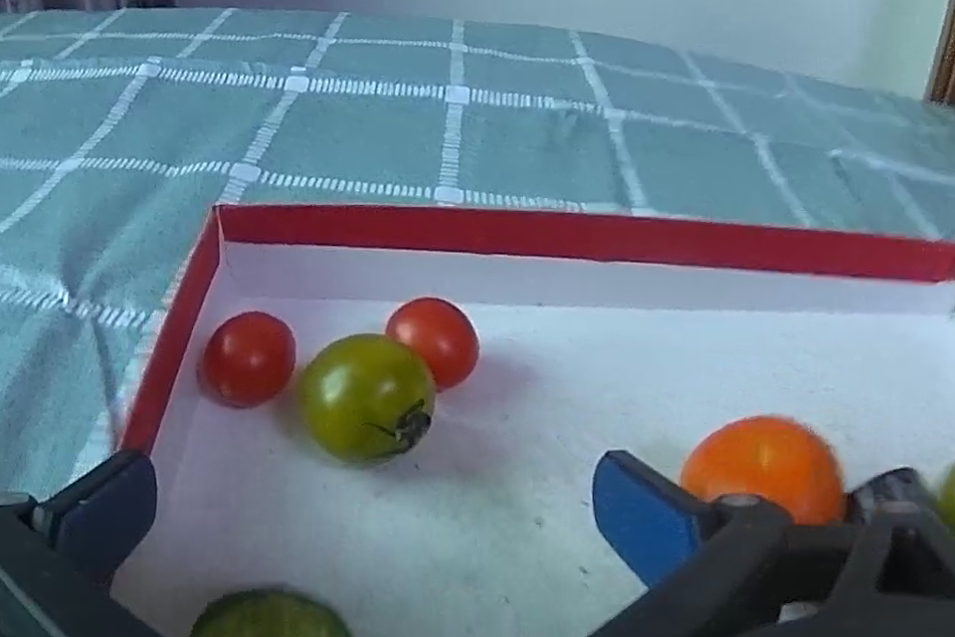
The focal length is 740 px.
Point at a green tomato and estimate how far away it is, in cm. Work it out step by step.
Pixel: (365, 396)
Opposite edges: (304, 415), (432, 378)
Apparent size = sqrt((432 - 304)**2 + (415 - 378)**2) = 133 px
Real size ~ 3.3 cm
Depth = focal length * real size / apparent size = 740 * 3.3 / 133 = 18.4 cm
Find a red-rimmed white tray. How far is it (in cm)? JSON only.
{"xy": [620, 333], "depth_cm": 23.9}
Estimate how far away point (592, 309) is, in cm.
24.9
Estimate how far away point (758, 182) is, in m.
0.351
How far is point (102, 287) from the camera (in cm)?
25.3
